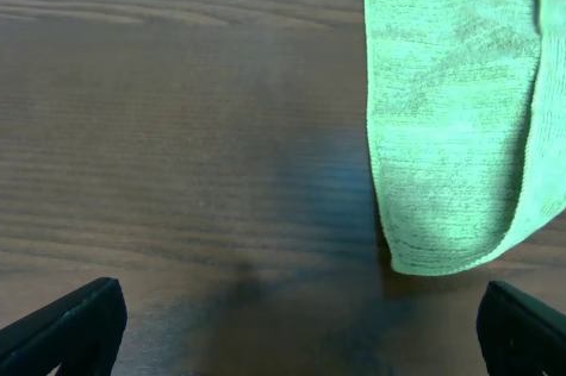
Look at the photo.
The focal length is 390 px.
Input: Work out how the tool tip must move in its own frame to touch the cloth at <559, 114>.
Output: Head 13.9 cm to the right, 0.5 cm up and 12.4 cm forward.
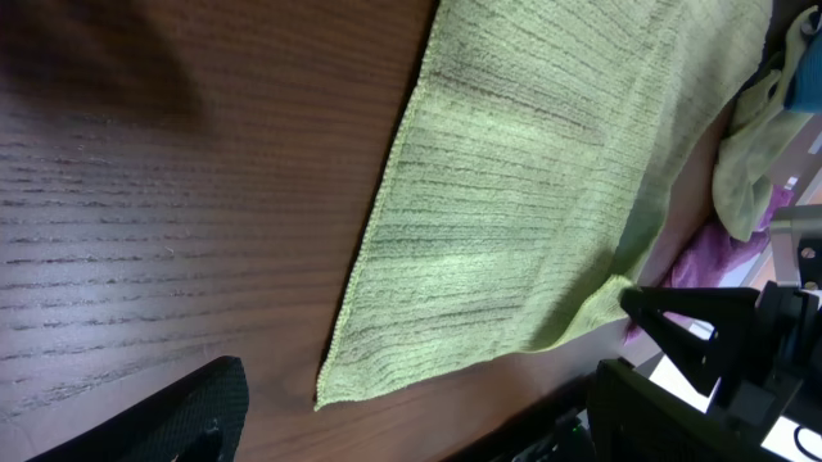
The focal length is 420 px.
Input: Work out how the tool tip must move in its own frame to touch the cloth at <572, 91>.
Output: Head 8.5 cm to the right, 4.2 cm up and 16.2 cm forward.
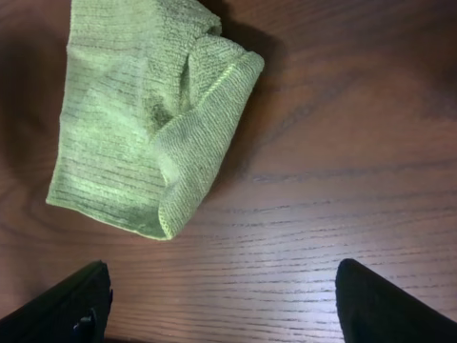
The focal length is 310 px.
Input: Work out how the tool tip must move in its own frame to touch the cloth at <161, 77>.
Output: Head 4.2 cm to the left, 4.0 cm up and 15.5 cm forward.
